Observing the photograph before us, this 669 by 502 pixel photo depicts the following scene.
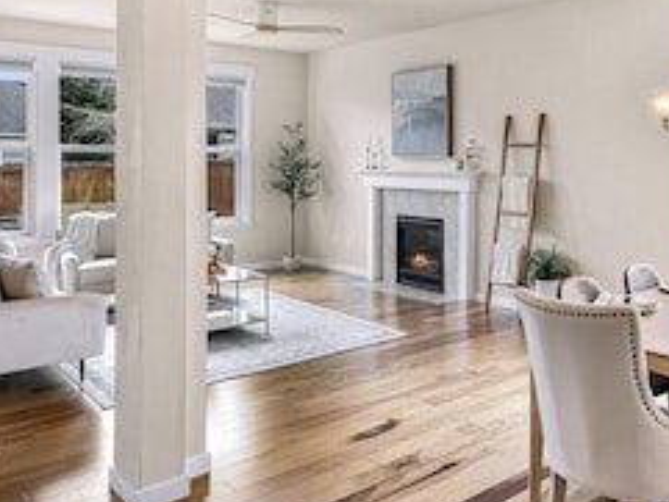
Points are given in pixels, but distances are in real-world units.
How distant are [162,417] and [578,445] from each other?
171cm

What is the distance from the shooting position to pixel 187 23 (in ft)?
9.97

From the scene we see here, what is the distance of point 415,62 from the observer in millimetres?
6935

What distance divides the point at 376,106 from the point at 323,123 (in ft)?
3.52

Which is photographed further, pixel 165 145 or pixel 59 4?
pixel 59 4

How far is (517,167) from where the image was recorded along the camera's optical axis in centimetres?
583

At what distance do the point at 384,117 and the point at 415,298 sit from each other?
203 centimetres

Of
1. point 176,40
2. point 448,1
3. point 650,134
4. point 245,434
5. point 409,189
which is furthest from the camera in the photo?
point 409,189

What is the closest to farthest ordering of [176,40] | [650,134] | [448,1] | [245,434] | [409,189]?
[176,40] → [245,434] → [650,134] → [448,1] → [409,189]

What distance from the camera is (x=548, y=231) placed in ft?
18.3

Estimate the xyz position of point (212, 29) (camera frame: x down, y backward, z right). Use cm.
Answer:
(-222, -720, -111)

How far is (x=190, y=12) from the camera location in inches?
121

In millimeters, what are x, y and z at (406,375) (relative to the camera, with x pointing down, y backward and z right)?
(751, -4477, 493)

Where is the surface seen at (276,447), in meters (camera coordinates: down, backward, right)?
(0.89, -3.60, -0.21)

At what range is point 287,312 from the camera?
6338 millimetres

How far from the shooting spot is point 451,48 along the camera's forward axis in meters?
6.42

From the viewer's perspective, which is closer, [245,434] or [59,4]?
[245,434]

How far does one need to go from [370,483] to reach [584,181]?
3.09 m

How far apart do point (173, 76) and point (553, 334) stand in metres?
1.85

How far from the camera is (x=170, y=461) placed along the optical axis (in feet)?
10.4

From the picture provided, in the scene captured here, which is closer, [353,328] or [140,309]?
[140,309]

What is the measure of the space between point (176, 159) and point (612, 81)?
3.32 meters

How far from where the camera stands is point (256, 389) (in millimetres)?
4426
